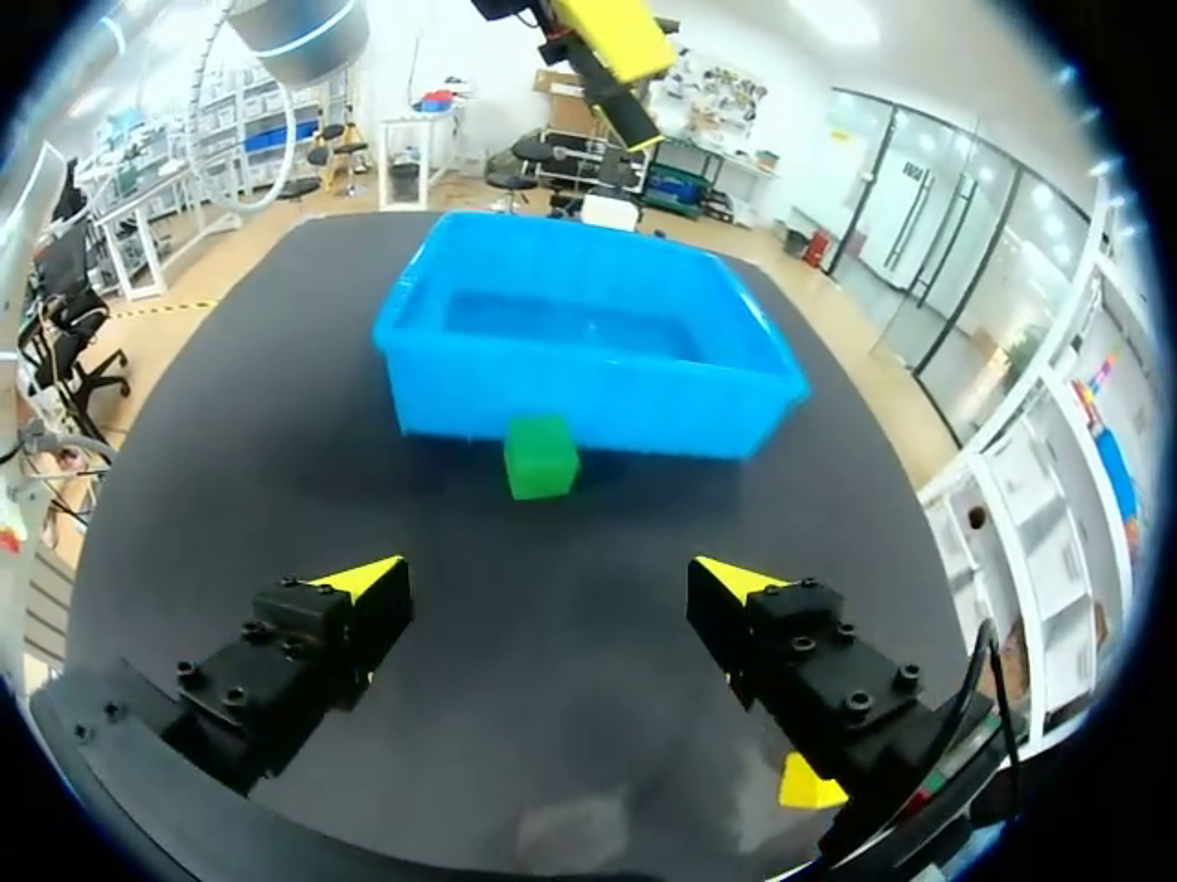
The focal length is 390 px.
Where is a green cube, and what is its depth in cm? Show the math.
Pixel: (537, 458)
Endpoints: (542, 416), (542, 498)
Span in pixels = 498 - 416 = 82 px
Physical span ≈ 4.1 cm
Distance from the camera = focal length × physical span / span in pixels = 390 × 4.1 / 82 = 19.5 cm
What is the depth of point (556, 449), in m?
0.18
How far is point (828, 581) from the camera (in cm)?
18.1
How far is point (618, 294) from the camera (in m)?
0.32
